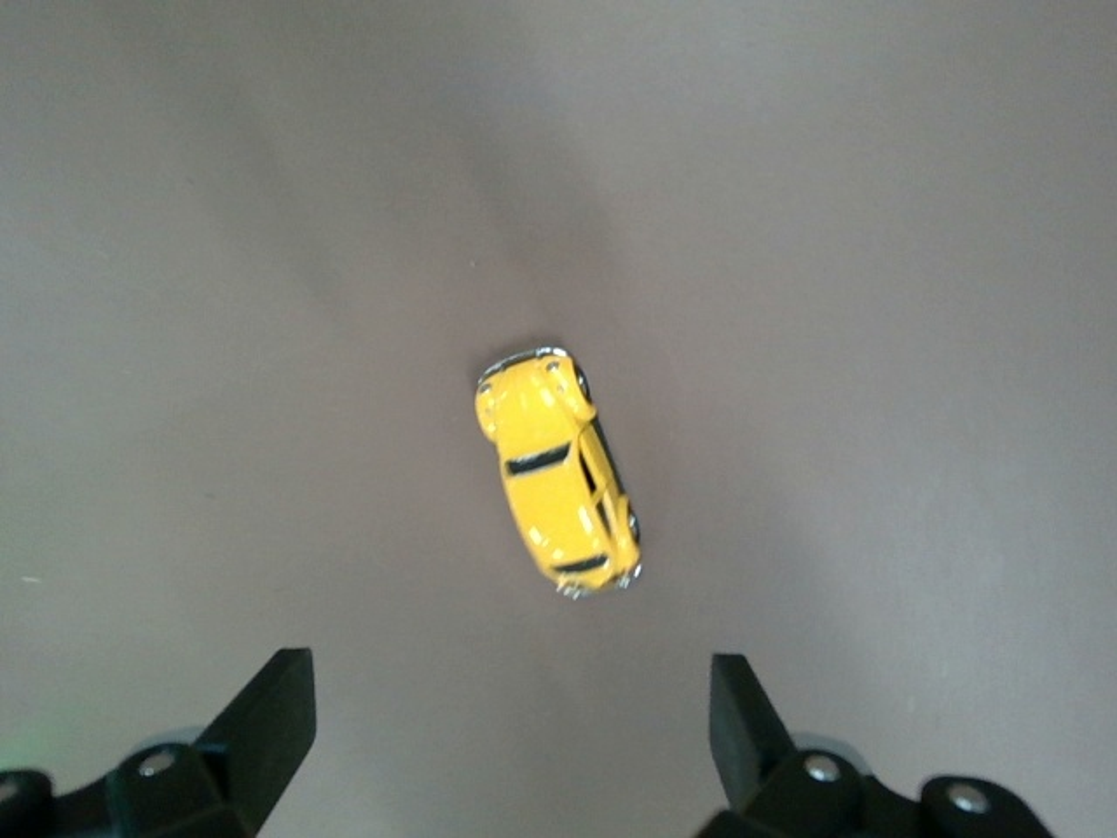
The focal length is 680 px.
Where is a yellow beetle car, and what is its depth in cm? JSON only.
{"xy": [568, 498], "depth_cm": 27.4}
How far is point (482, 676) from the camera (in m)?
0.35
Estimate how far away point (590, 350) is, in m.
0.29
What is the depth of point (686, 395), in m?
0.29
